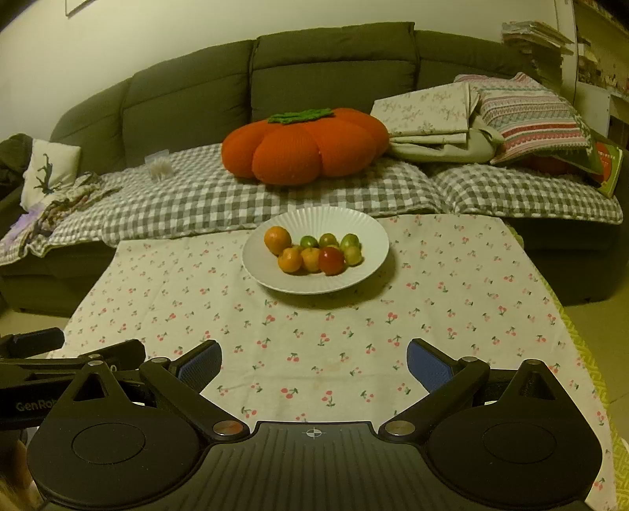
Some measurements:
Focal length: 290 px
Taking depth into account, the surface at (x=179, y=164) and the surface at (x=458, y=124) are 81 cm apart.
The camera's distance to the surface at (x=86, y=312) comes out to 41 cm.
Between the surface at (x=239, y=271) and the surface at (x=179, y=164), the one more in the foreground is the surface at (x=239, y=271).
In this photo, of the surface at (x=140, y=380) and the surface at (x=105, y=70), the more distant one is the surface at (x=105, y=70).
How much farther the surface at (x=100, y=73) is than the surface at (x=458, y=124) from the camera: 39 cm.
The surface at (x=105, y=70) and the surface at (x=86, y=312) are 140 cm apart.
